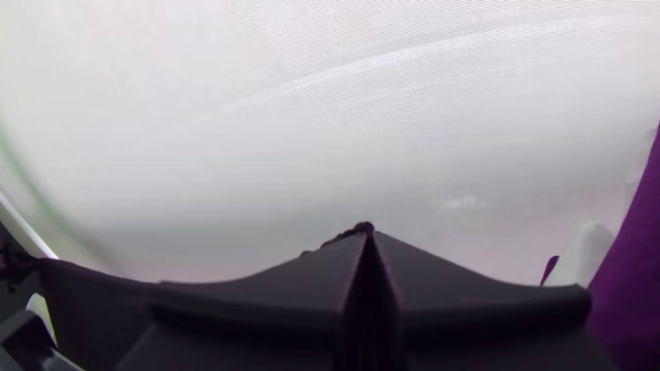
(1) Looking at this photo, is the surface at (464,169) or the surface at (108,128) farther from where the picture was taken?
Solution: The surface at (108,128).
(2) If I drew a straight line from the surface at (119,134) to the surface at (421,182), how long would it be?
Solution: Approx. 41.5 cm.
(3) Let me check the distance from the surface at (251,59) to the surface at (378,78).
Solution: Approx. 13.2 cm.
